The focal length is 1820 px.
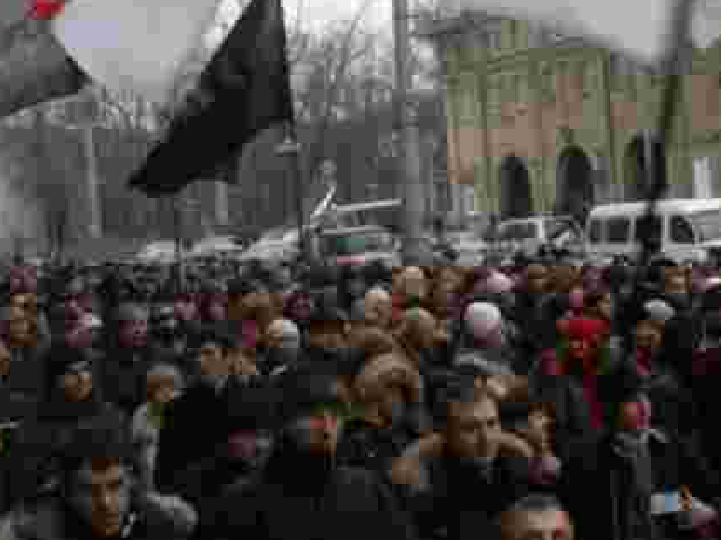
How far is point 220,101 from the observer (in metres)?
11.3

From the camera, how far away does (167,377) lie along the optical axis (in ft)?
28.7

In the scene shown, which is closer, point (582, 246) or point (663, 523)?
point (663, 523)

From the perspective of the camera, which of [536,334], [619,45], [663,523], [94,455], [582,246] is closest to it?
[619,45]

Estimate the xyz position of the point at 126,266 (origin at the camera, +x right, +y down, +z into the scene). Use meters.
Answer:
(-5.08, -0.10, 40.79)

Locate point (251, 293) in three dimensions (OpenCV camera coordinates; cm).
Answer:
(-77, 16, 1320)

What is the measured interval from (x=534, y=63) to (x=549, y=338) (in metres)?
65.7

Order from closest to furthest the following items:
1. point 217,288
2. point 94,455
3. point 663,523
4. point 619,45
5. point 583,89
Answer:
point 619,45
point 94,455
point 663,523
point 217,288
point 583,89

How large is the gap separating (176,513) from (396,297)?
9.28m

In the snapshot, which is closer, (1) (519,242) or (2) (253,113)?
(2) (253,113)

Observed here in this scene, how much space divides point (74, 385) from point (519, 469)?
4128mm

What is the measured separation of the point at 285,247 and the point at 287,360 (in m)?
49.7

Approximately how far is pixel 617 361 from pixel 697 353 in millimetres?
2164

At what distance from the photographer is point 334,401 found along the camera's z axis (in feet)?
17.7

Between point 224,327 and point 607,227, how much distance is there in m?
26.4

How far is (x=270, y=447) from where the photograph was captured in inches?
227

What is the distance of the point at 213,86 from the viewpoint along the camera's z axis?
37.4ft

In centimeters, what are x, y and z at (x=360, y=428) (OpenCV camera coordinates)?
(0, 59, 691)

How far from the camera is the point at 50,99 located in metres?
16.5

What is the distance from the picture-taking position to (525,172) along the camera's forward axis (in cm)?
7891

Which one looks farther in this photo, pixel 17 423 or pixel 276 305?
pixel 276 305

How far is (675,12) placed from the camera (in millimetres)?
3937

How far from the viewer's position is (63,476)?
5.29 meters
